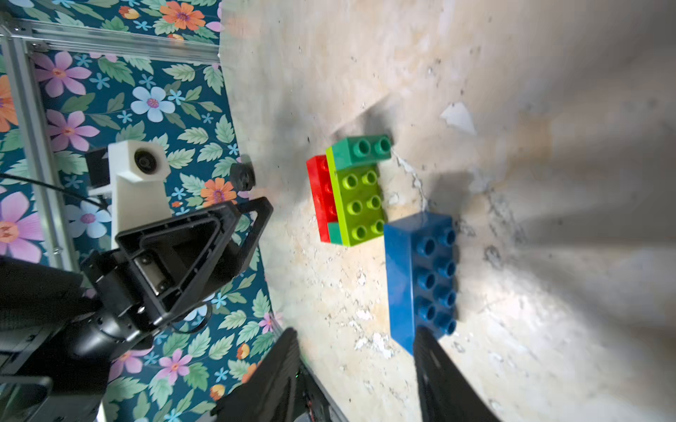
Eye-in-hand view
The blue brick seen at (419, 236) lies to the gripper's right.
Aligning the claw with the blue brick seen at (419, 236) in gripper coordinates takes 3.2 centimeters to the right and 2.6 centimeters up.
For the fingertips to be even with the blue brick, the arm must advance 3.1 centimeters.
